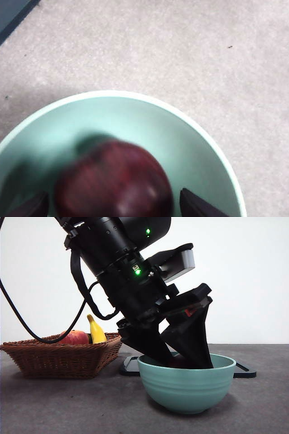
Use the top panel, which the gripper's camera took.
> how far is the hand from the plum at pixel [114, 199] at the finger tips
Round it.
approx 2 centimeters
